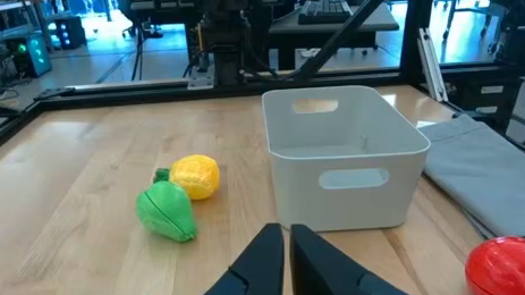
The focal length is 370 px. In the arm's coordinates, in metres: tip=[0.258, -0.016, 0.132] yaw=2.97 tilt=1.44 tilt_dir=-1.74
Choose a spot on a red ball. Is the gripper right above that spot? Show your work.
Red ball: pixel (513, 267)
Spot straight below the gripper: below the picture
Offset right in the picture ≈ 0.155 m
Offset up in the picture ≈ 0.097 m
Picture right, in the arm's axes = (cos(yaw), sin(yaw)) = (cos(2.97), sin(2.97)) = (-0.985, 0.171)
Picture up, in the arm's axes = (-sin(yaw), cos(yaw)) = (-0.171, -0.985)
Move = offset right · picture right + offset up · picture up = 0.155 · (-0.985, 0.171) + 0.097 · (-0.171, -0.985) = (-0.169, -0.069) m
Goal = tip + move = (0.258, -0.016) + (-0.169, -0.069) = (0.089, -0.085) m
Length of the move = √((-0.169)² + (-0.069)²) = 0.183 m
Lined up (within 0.02 m)? 0.183 ≥ 0.02, so no
